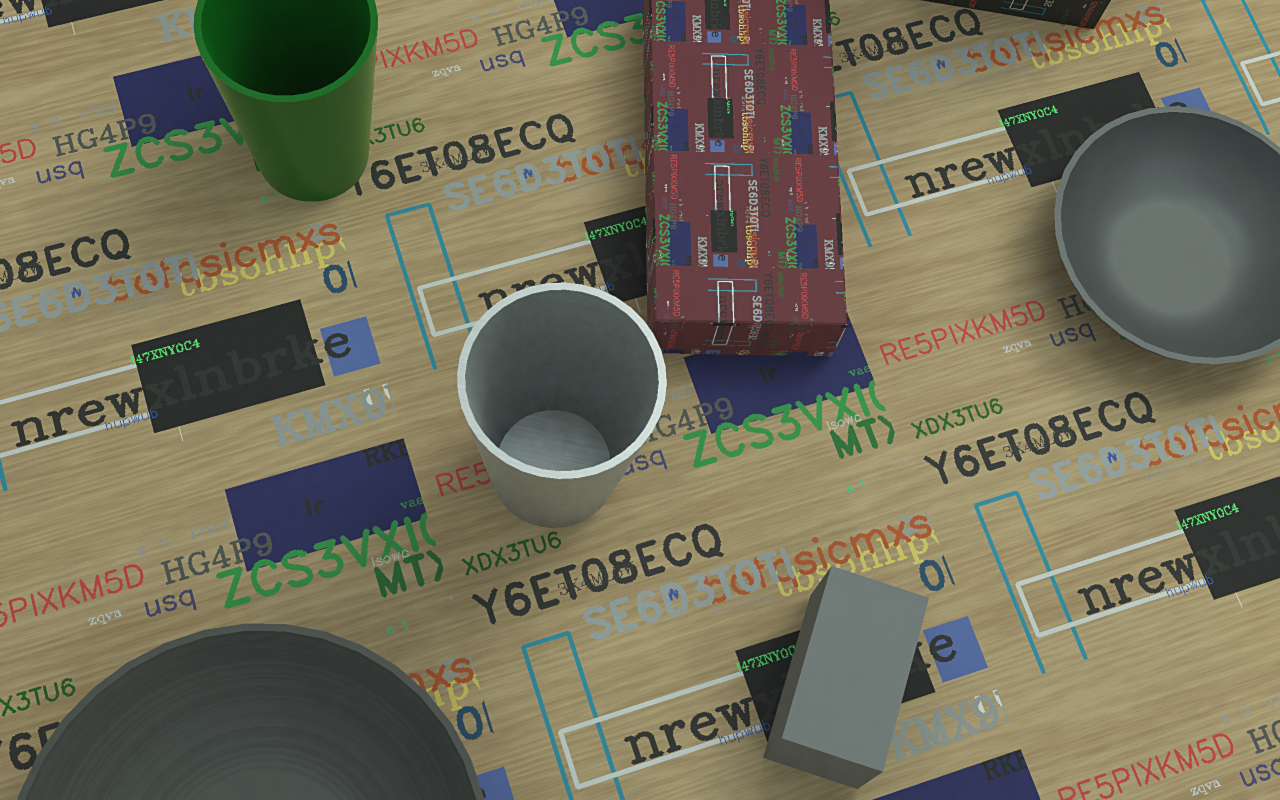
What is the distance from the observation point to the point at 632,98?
2.817 feet

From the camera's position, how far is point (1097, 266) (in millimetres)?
841

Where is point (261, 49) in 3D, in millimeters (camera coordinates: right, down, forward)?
(-168, -156, 790)

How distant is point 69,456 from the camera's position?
0.778m

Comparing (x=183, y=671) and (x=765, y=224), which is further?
(x=765, y=224)

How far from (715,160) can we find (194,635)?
1.011ft

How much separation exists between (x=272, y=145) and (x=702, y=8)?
21.2cm

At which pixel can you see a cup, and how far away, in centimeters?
(560, 398), 78.7 centimeters

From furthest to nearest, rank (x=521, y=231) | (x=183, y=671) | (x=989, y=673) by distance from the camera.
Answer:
(x=521, y=231), (x=989, y=673), (x=183, y=671)

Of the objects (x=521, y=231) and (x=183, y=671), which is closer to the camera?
(x=183, y=671)

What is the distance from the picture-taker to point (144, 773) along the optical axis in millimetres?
723

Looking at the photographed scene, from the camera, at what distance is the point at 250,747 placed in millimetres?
737

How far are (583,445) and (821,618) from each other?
0.139 metres

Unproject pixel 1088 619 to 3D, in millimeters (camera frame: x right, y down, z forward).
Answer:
(199, 97, 788)

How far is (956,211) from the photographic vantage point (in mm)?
851

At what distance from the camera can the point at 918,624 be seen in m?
0.727

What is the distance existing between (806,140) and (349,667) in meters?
0.312

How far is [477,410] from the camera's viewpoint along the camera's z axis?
2.368ft
